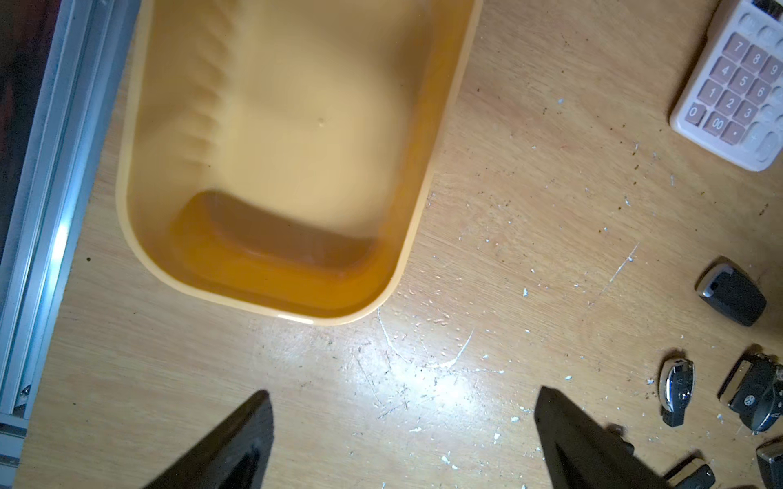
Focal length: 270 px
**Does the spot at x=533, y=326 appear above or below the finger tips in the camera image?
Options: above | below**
above

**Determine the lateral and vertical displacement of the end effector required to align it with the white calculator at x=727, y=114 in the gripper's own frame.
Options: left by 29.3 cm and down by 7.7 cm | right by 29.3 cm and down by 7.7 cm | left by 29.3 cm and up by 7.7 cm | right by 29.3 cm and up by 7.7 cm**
right by 29.3 cm and up by 7.7 cm

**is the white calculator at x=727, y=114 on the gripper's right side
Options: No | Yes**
Yes

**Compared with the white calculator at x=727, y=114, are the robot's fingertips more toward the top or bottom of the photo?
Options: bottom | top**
bottom

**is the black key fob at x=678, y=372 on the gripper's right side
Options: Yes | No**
Yes

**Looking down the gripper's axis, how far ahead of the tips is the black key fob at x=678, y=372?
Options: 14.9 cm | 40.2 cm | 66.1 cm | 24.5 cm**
14.9 cm

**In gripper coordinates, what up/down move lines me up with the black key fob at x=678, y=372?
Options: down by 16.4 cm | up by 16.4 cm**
down by 16.4 cm

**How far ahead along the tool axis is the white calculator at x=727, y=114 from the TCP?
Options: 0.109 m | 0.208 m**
0.208 m

